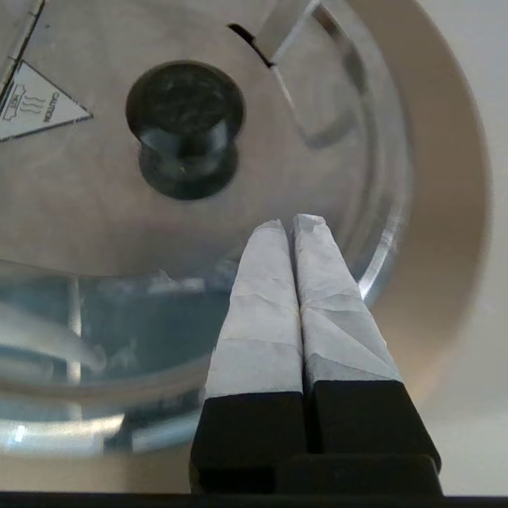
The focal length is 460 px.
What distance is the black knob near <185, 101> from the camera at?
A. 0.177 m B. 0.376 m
A
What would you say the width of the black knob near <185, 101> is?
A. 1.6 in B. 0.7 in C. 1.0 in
A
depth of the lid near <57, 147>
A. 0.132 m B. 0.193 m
B
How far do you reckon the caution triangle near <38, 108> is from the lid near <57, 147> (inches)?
0.9 in.
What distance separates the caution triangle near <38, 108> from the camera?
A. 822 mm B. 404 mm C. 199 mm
C
